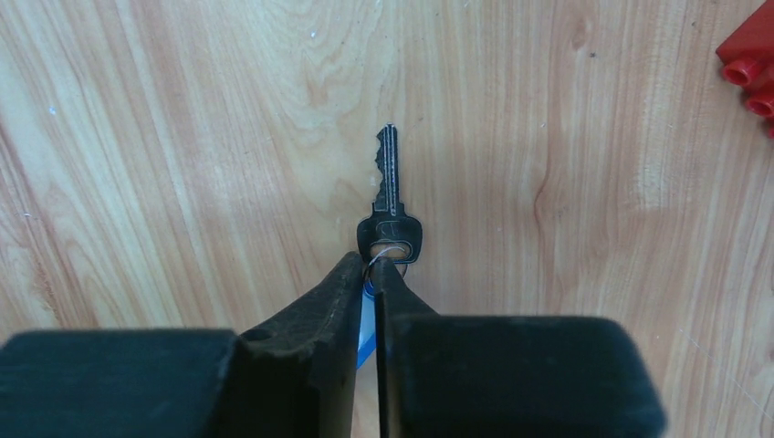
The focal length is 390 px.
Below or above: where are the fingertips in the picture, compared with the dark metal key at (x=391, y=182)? The fingertips appear below the dark metal key at (x=391, y=182) in the picture.
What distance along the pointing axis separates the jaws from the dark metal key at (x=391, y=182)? Around 1.8cm to go.
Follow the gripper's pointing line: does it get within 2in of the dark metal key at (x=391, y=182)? Yes.
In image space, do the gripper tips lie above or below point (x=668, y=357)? The gripper tips appear above point (x=668, y=357) in the shot.
